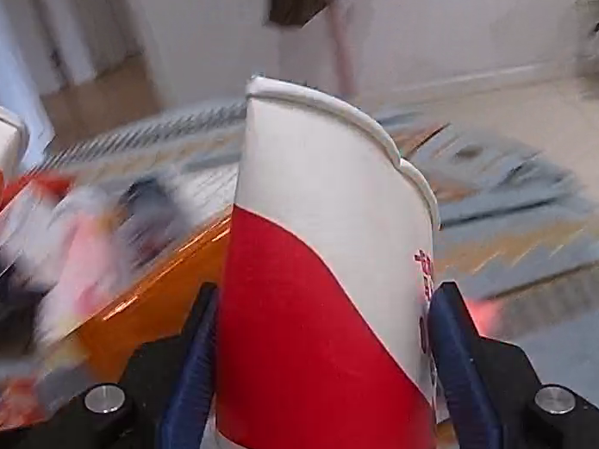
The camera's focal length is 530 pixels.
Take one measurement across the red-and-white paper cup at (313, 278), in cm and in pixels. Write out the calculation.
Real span ≈ 4.5 cm
Opposite edges: (223, 277), (432, 280)
Span in the image = √((432 − 223)² + (280 − 277)²) = 209 px
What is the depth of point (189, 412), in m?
0.09
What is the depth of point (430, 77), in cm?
196.0
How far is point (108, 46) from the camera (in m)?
3.20
